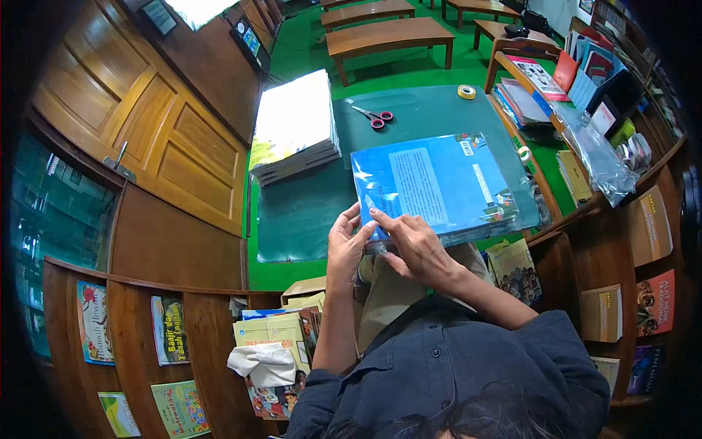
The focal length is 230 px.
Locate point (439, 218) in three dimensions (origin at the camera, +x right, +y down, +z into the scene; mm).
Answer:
(150, -7, 378)

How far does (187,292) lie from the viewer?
55.5cm

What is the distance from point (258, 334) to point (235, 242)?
854mm

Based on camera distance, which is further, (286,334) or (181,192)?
(181,192)

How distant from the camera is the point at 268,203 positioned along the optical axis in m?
0.48

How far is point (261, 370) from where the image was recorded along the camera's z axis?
46.4 cm

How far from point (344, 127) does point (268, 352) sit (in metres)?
0.58

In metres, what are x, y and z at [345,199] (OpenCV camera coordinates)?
(-0.019, -0.046, 0.449)

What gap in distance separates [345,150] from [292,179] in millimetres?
136

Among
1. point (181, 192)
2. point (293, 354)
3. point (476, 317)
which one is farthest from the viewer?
point (181, 192)

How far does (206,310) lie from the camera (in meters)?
0.61

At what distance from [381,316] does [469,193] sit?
0.34 m

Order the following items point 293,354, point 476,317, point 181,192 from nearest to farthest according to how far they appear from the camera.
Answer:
point 476,317
point 293,354
point 181,192

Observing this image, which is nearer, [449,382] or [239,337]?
[449,382]

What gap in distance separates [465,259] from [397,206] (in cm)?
27.7

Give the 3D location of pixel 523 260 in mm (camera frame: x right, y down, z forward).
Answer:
(736, 166, 763)

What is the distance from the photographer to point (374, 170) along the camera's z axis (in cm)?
43.0

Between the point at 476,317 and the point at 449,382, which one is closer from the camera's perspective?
the point at 449,382

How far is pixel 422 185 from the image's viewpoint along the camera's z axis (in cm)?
40.9

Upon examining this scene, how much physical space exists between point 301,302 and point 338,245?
50.5 cm

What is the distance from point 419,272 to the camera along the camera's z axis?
0.30m

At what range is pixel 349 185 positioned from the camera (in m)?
0.45

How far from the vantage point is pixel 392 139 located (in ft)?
1.55
